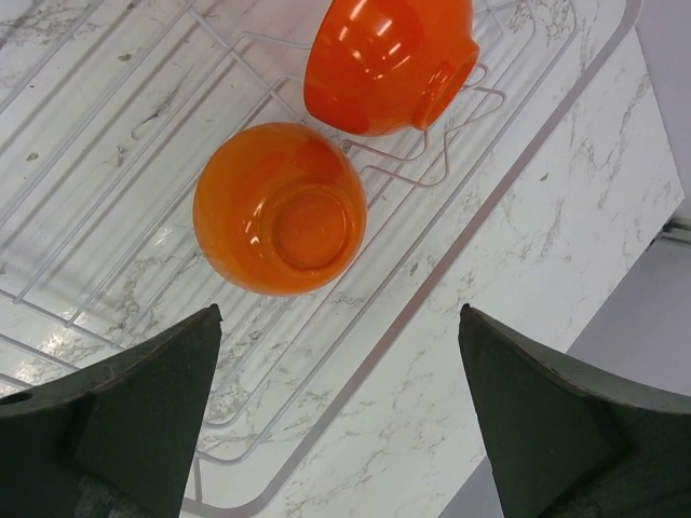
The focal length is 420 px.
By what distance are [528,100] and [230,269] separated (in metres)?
0.32

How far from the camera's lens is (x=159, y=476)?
10.1 cm

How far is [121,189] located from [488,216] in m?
0.32

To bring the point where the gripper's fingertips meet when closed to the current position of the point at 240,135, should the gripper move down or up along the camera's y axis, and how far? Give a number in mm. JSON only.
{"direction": "up", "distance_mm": 97}

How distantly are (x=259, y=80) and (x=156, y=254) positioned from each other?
0.14 m

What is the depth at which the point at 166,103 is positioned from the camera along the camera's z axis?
0.26m

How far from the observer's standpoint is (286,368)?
0.35 metres

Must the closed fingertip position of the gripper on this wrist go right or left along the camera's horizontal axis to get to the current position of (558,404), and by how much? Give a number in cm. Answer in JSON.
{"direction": "right", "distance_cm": 4.4}

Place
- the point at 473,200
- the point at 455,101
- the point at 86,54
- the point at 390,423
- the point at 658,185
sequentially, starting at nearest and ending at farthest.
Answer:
1. the point at 86,54
2. the point at 455,101
3. the point at 473,200
4. the point at 390,423
5. the point at 658,185

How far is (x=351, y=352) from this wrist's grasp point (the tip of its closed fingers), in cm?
24.0

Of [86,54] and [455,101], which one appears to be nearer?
[86,54]

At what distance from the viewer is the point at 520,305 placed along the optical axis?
46.8cm

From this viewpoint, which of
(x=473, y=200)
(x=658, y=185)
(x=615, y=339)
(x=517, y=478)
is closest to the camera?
(x=517, y=478)

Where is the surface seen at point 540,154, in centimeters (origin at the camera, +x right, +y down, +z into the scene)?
(19.6, -10.5, 41.7)

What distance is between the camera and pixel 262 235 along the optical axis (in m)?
0.23

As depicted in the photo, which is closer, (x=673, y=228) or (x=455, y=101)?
(x=455, y=101)

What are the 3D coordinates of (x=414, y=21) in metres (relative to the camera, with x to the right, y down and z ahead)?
(0.033, -0.113, 0.198)

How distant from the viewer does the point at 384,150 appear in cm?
33.9

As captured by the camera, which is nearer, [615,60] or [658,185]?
[615,60]

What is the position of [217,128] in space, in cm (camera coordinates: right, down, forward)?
(-8.4, -8.7, 27.9)

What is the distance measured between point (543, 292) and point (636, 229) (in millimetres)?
169

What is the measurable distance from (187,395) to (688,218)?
708mm

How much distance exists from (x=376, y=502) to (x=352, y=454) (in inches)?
3.19

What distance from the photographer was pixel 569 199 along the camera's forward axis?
1.496 feet

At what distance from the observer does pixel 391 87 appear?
212 mm

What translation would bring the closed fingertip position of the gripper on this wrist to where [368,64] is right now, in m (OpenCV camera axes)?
(0.014, -0.116, 0.055)

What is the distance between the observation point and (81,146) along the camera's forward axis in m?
0.25
